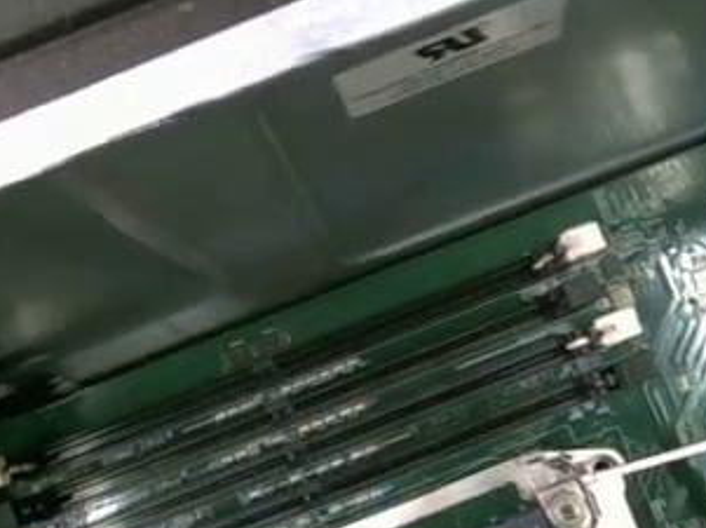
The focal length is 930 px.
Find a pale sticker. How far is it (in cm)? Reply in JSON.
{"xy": [521, 26], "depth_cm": 11.7}
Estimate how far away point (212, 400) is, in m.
0.222
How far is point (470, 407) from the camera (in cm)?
21.9
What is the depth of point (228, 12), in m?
0.075
